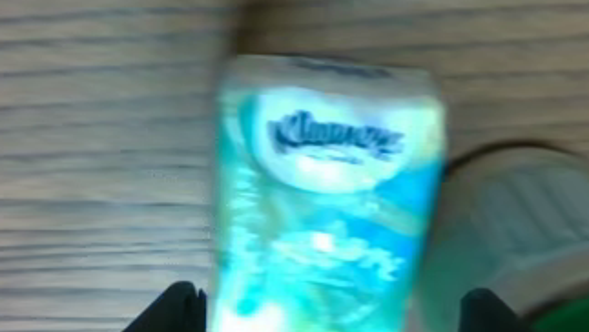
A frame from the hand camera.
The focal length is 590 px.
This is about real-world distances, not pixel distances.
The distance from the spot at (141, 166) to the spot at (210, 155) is 1.9 centimeters.
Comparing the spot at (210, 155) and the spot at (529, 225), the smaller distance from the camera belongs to the spot at (529, 225).
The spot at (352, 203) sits 13.5 centimeters from the camera.
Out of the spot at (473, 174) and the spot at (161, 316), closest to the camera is the spot at (161, 316).
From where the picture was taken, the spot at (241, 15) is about 14.6 centimeters away.
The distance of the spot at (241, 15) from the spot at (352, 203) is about 5.4 centimeters.
